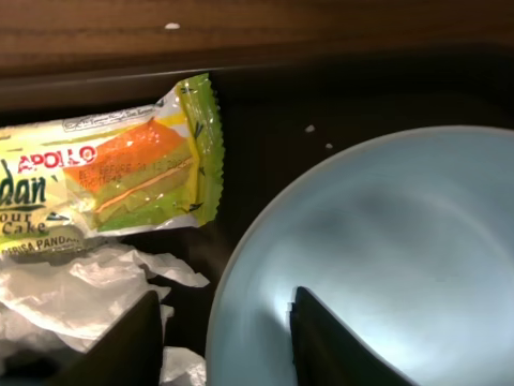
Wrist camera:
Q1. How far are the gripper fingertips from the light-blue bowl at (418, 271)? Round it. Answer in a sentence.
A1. Measured at the fingertips, my distance to the light-blue bowl at (418, 271) is 7cm.

